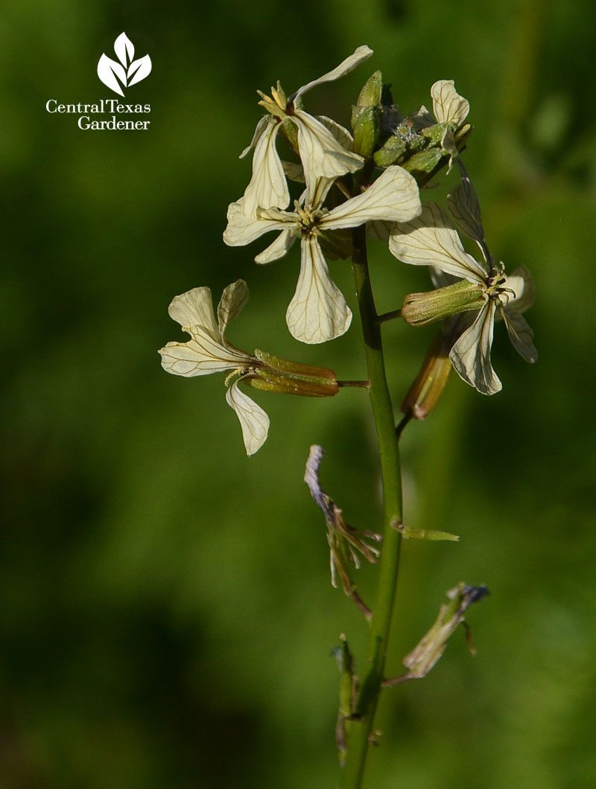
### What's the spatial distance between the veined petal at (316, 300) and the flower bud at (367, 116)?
I'd say 1 inch.

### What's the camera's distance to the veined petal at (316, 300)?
It's about 5 inches away.

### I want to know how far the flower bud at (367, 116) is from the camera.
5 inches or so.

